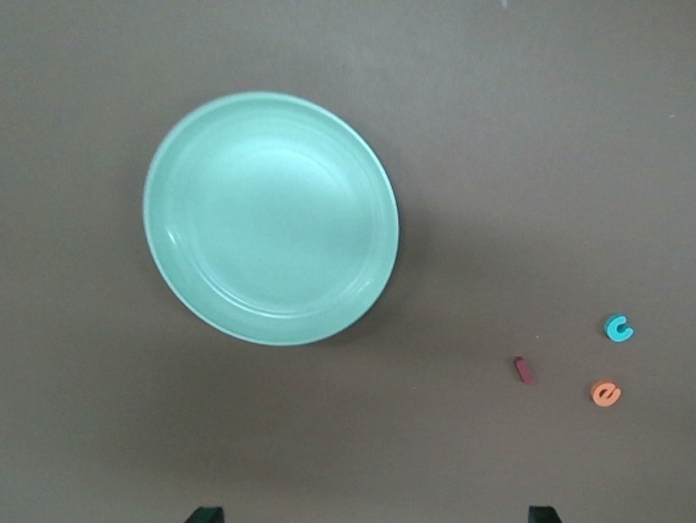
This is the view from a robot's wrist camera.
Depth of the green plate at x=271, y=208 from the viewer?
41.6 centimeters
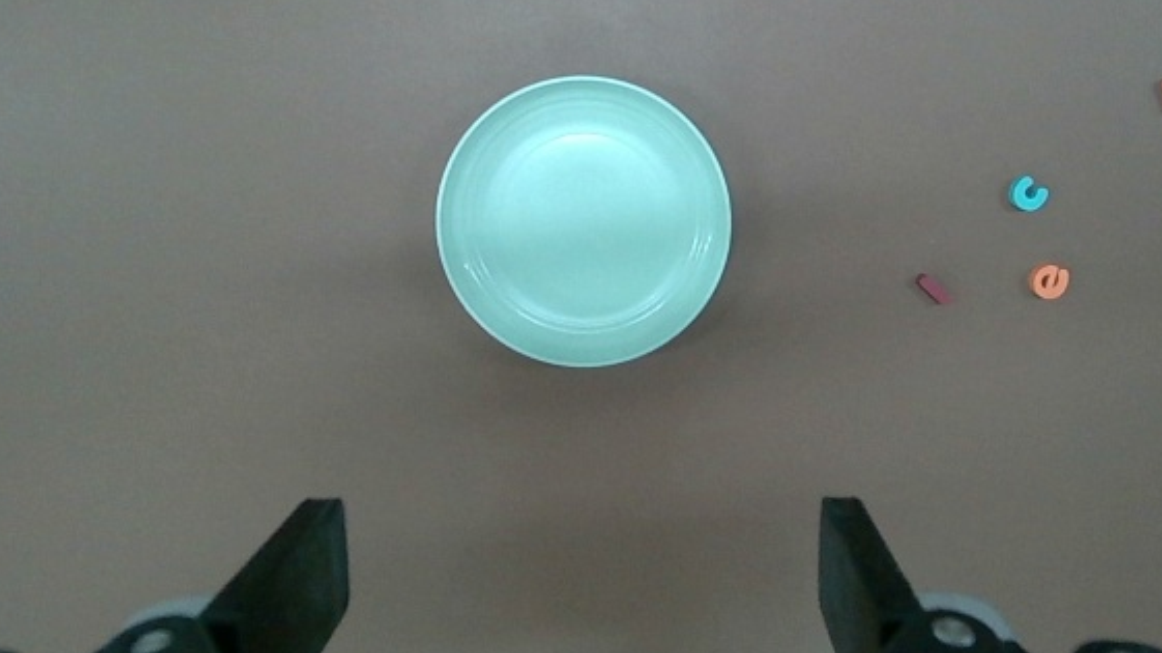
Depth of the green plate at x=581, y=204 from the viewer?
55.6 centimeters
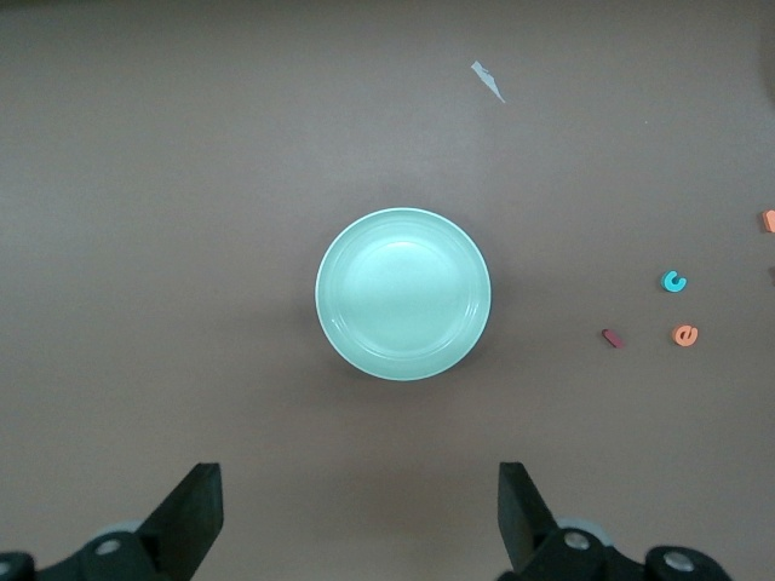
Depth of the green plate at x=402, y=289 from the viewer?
54.7 centimeters
